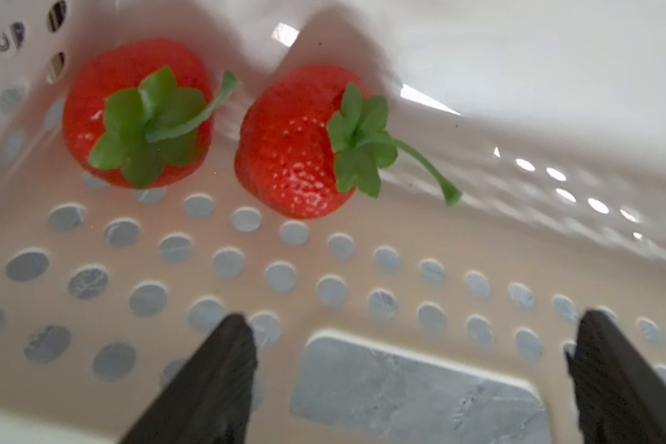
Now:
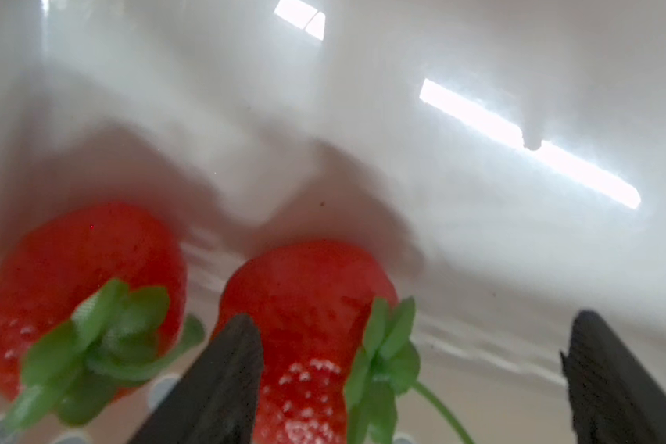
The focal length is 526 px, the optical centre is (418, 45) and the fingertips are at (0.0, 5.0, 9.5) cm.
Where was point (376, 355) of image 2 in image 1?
[356, 128]
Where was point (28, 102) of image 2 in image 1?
out of view
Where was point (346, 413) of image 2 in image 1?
[341, 173]
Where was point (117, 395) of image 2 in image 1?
[165, 178]
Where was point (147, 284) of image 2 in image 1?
[188, 86]
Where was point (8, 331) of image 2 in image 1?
[89, 102]
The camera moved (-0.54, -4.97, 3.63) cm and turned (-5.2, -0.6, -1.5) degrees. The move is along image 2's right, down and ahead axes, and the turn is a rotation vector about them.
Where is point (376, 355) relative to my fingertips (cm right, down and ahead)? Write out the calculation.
In image 1: (356, 128)
Lens distortion: small
Corrected for the turn = (356, 128) rotated by (5.2, 0.6, 1.5) degrees = (361, 78)
Shift in y = 78 - 355 = -277 px
Pixels from centre = 78 - 45 = 33 px
Depth = (focal length · move down - pixels from centre · move ahead) / shift = (526 · (-4.97) - 33 · 3.63) / (-277) = (-2614.22 - 119.79) / (-277) = -2734.01 / (-277) = 9.9 cm
Right of the camera ≈ -0.8 cm
Down from the camera ≈ 5.5 cm
From the fingertips = (right, down, depth) - fingertips = (-0.8, 5.5, 9.9) - (0.0, 5.0, 9.5) = (-0.8, 0.5, 0.4) cm
If I closed now, would that point be between the fingertips? yes
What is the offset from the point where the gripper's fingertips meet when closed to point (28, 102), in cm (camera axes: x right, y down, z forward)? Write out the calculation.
In image 1: out of view, so can't triangulate
Estimated depth ≈ 10.7 cm
Right of the camera = (x - centre x) · depth / focal length = (28 - 418) · 10.7 / 526 = -7.9 cm
Down from the camera = (y - centre y) · depth / focal length = (102 - 45) · 10.7 / 526 = 1.2 cm
From the fingertips = (right, down, depth) - fingertips = (-7.9, 1.2, 10.7) - (0.0, 5.0, 9.5) = (-7.9, -3.8, 1.2) cm
If I closed now, would that point be between the fingertips? no
